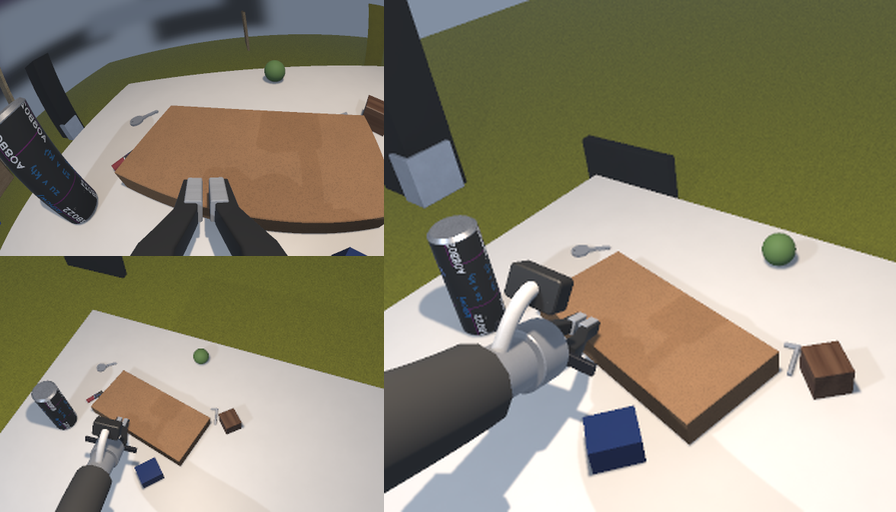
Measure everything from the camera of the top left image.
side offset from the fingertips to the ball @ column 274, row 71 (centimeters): 12.2 to the right
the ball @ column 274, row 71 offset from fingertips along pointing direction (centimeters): 18.0
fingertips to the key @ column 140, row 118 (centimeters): 20.1
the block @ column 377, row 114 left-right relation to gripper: right
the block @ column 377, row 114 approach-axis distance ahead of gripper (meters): 0.032
